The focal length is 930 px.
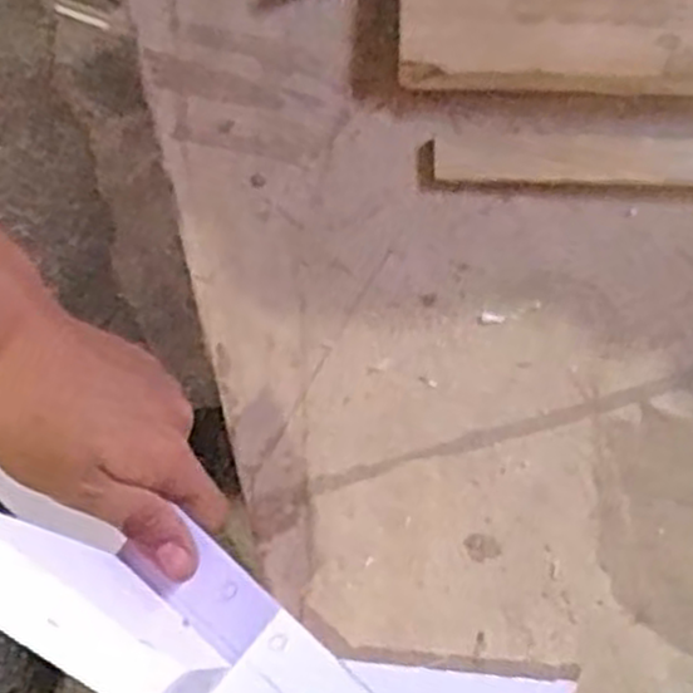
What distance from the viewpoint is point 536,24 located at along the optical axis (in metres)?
0.492

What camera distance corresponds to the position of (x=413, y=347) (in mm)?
456

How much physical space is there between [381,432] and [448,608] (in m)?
0.087

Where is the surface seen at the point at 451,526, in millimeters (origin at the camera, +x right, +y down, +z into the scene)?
(49, 84, 428)

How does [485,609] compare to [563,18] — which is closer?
[485,609]

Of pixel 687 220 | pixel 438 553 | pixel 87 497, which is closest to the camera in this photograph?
pixel 87 497

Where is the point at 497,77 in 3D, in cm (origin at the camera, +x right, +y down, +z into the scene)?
(8.0, -14.2, 48.9)

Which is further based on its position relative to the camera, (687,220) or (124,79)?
(124,79)

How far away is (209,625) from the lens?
1.307ft

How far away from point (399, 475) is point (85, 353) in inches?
5.99

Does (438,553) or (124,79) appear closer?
(438,553)

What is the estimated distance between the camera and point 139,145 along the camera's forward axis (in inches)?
54.04

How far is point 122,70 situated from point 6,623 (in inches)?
49.66

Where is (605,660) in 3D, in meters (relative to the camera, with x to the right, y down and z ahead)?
(0.116, 0.140, 0.408)

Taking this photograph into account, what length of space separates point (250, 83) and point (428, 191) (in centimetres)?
11.5

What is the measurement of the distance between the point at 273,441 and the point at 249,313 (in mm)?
68

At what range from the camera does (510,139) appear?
1.600 feet

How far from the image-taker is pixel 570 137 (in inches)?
19.08

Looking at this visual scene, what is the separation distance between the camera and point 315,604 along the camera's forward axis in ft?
1.387

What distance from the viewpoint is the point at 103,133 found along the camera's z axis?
1377 millimetres

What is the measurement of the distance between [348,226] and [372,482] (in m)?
0.133

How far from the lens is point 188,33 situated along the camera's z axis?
51.5 centimetres

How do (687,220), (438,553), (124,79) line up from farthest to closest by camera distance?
(124,79) > (687,220) > (438,553)
